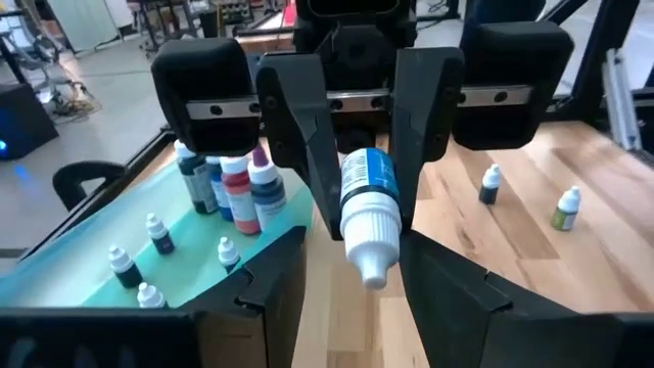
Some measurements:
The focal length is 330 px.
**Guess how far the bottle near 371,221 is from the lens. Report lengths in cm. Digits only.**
8.7

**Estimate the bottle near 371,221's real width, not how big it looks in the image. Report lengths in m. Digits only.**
0.016

